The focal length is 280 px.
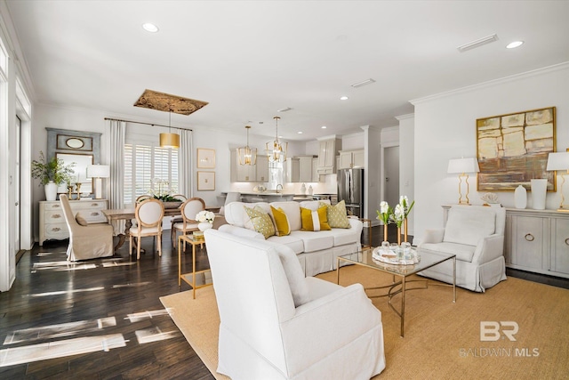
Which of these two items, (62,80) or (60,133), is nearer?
(62,80)

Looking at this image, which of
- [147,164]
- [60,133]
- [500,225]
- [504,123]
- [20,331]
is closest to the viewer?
[20,331]

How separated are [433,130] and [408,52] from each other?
2.15 meters

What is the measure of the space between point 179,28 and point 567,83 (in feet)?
16.5

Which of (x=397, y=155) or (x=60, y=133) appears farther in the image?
(x=397, y=155)

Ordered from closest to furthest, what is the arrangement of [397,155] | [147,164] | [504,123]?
[504,123] < [147,164] < [397,155]

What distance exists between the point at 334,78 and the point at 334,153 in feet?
15.9

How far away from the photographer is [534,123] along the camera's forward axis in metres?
4.05

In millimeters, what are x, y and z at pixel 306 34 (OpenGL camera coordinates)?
(237, 1693, -3045)

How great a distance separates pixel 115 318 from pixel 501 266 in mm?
4377

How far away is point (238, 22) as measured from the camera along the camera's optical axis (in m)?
2.85

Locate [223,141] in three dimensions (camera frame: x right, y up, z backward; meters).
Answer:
(-1.82, 1.43, -8.35)

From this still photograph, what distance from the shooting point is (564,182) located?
12.6ft

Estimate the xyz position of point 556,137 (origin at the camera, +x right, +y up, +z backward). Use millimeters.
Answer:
(3789, 729, -3891)

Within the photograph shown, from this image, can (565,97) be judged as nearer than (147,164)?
Yes

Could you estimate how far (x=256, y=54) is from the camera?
3523 millimetres

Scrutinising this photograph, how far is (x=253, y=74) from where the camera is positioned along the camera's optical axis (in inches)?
163

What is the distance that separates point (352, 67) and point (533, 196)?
314 cm

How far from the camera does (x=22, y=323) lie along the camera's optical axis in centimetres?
244

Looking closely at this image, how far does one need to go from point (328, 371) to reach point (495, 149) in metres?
4.54

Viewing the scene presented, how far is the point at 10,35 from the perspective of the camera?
3.01 m

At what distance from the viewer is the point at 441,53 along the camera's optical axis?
3471 millimetres

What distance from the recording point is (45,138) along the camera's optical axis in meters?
5.83
